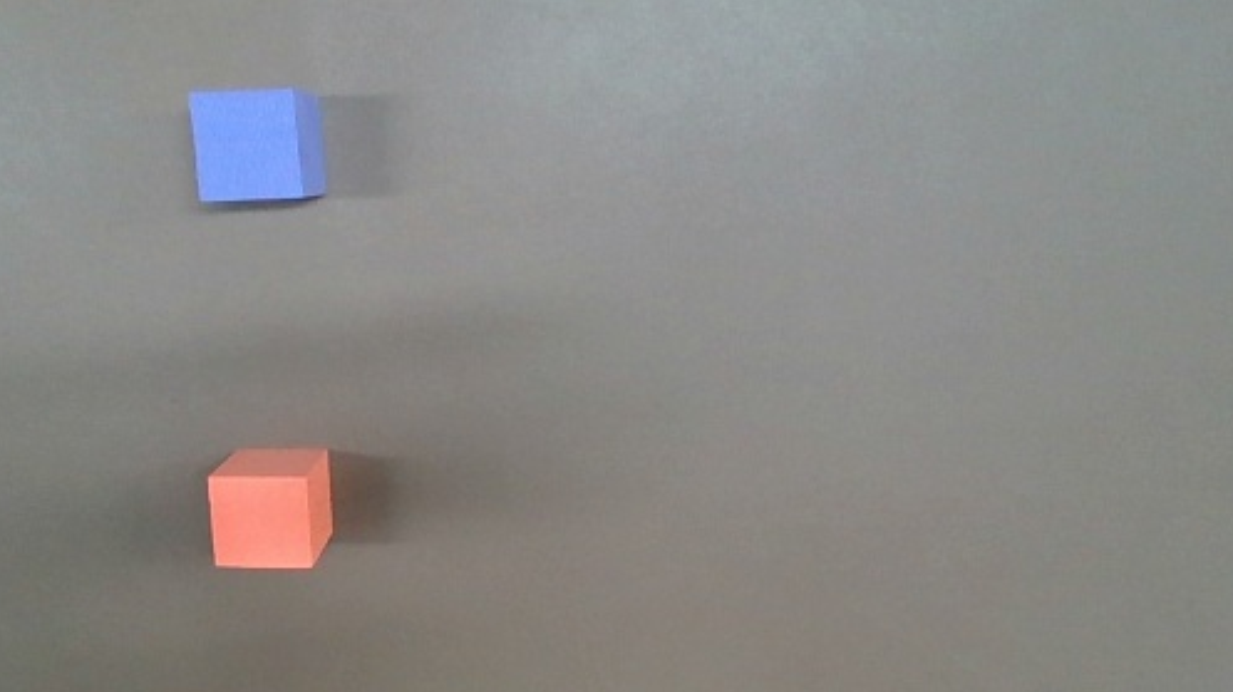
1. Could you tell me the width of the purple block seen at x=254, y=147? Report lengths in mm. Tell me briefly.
My estimate is 76 mm.
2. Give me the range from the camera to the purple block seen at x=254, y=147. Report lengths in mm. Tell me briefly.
I'd estimate 536 mm.
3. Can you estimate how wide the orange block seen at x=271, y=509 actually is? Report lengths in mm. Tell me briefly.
Just about 78 mm.
